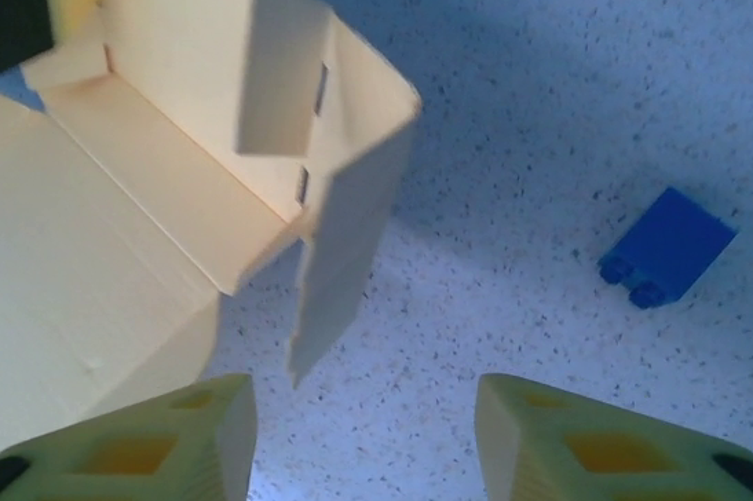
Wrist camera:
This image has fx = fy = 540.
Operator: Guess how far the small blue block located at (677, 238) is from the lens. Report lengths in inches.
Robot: Close to 8.8 in.
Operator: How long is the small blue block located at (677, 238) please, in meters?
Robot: 0.045 m, roughly.
